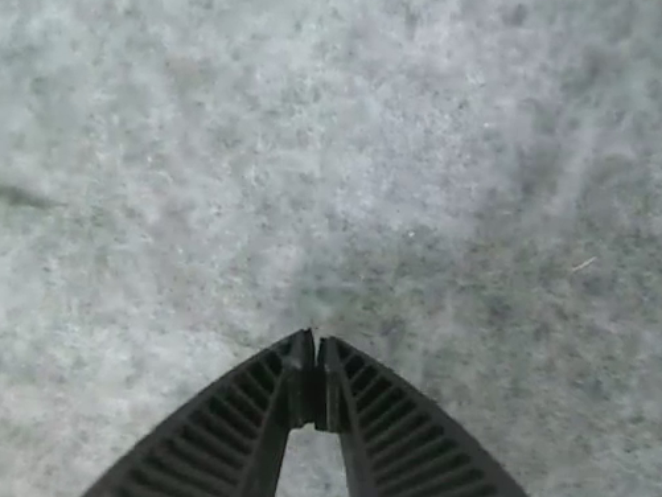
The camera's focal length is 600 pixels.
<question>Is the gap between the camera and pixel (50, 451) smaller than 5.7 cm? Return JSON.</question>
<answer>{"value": false}</answer>
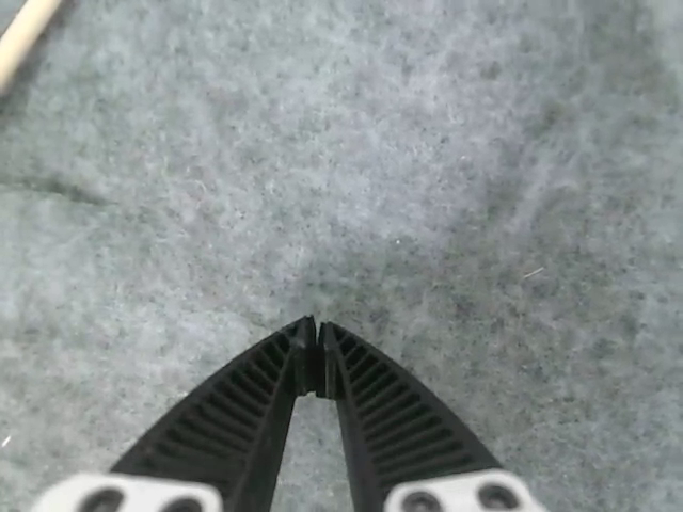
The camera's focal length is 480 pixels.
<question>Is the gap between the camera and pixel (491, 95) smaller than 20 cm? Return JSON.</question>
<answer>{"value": true}</answer>
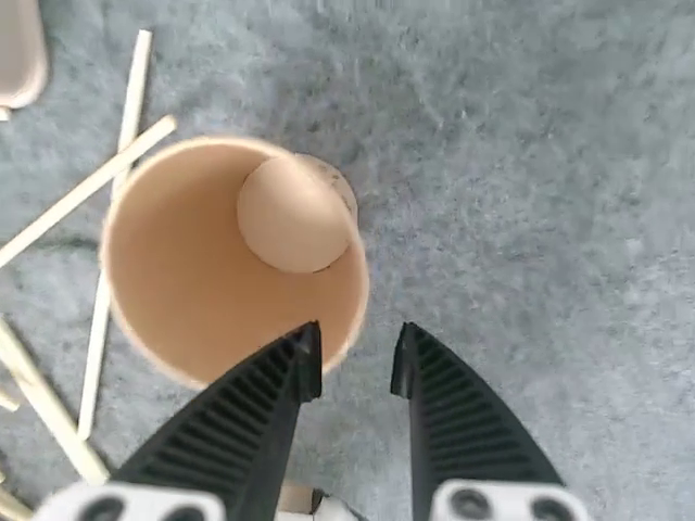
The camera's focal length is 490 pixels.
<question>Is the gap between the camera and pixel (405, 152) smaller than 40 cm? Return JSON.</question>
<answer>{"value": true}</answer>
